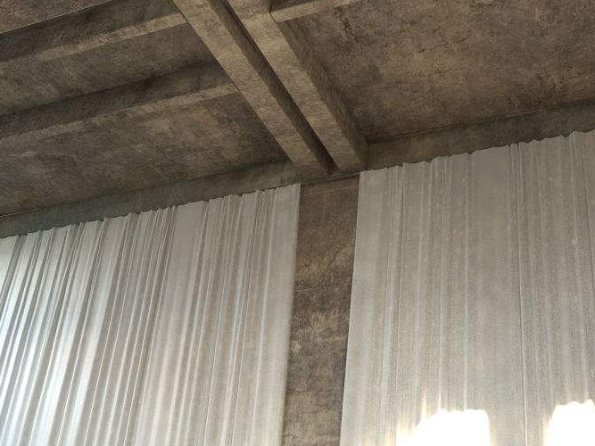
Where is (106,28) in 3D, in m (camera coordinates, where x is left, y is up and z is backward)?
(2.60, 2.65, -11.25)

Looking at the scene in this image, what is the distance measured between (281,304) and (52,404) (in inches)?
172

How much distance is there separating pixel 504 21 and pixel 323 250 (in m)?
4.44

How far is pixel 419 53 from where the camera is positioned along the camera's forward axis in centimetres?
1161

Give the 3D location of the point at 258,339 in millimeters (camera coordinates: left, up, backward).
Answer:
(614, -1832, -12287)

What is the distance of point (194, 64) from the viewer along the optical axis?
1233 centimetres

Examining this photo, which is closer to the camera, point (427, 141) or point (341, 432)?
point (341, 432)

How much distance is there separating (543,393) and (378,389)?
2.34m

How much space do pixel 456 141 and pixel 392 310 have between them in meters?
3.19

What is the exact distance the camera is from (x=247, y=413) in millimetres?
11647

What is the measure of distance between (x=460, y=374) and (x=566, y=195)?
10.1 feet

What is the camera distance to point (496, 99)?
12.3 metres

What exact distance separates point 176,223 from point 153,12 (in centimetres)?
437

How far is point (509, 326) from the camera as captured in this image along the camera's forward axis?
10504 mm

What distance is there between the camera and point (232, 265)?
13187 mm

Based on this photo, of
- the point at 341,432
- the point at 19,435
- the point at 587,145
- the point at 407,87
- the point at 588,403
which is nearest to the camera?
the point at 588,403

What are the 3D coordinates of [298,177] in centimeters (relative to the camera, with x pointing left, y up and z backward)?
(-3, 79, -1384)

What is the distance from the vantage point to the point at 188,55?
12.2 metres

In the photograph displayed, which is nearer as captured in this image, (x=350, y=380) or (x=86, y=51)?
(x=350, y=380)

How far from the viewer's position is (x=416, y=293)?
1145cm

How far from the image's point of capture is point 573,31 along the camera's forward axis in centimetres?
1094

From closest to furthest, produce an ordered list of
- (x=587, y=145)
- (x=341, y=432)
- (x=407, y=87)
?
(x=341, y=432) < (x=587, y=145) < (x=407, y=87)

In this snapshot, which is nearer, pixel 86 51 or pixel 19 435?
pixel 86 51
